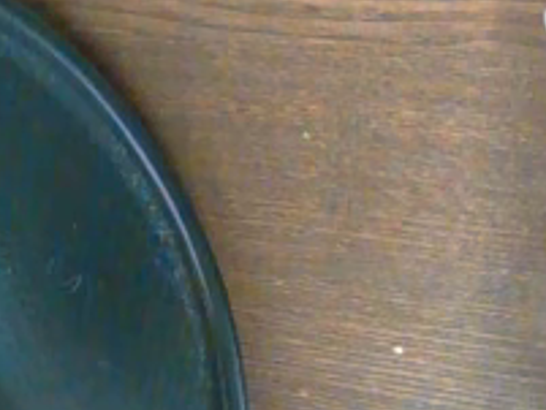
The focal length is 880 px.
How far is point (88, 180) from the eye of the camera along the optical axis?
31.4cm

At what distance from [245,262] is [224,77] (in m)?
0.065

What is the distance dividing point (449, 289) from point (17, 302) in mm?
156

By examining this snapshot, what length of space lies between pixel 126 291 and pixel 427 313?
0.105 meters

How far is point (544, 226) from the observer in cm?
28.9

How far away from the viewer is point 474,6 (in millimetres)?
287

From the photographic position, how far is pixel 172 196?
0.300 metres

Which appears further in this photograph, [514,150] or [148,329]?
[148,329]

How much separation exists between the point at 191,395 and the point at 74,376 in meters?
0.045

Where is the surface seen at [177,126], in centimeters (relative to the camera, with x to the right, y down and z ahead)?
(-3.4, -2.8, 31.2)

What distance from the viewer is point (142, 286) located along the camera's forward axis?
0.314 metres

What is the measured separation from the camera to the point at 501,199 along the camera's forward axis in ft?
0.955

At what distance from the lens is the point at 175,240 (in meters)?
0.307

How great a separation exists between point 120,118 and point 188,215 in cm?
4.1

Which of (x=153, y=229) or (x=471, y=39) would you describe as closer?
(x=471, y=39)

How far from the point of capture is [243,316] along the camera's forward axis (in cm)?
31.3

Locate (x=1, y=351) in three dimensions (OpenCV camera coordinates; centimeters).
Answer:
(-10.3, 5.5, 32.9)

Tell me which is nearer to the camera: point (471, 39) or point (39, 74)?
point (471, 39)

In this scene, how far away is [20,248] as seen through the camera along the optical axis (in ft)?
1.062

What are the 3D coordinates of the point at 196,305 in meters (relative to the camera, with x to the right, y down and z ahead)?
(-0.027, 0.034, 0.307)

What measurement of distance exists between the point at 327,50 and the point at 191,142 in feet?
0.189
